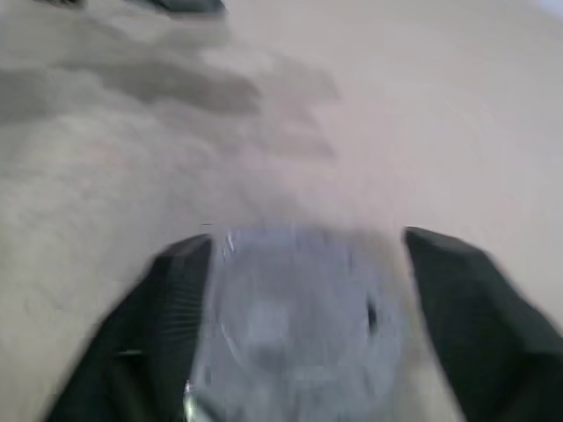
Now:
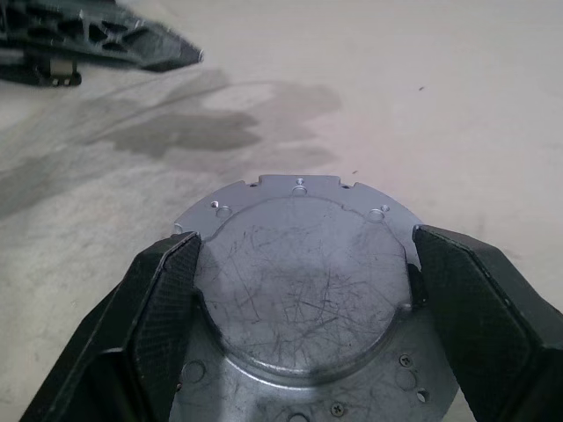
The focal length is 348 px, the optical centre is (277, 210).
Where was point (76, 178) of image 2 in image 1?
[77, 112]
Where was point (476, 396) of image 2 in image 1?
on the gripper
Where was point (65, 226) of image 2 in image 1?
[63, 166]
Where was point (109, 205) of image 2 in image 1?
[114, 154]
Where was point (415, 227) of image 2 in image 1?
on the gripper
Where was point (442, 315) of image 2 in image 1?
on the gripper
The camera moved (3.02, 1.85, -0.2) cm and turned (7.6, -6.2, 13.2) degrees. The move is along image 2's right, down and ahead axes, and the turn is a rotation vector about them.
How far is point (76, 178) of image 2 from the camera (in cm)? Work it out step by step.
In image 1: (77, 112)
Lens distortion: small
Corrected for the turn = (77, 112) rotated by (-7.6, 6.2, -13.2) degrees = (117, 204)
Disparity in x = 117 - 76 = 41 px
Pixels from centre = 117 - 277 = -160 px
Depth = (focal length * move right - pixels from centre * move ahead) / disparity = (348 * 3.02 - (-160) * (-0.2)) / 41 = (1050.96 - 32) / 41 = 1018.96 / 41 = 24.9 cm
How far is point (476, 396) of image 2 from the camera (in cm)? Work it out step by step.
In image 1: it moves with the camera, so can't triangulate
Depth ≈ 6.9 cm
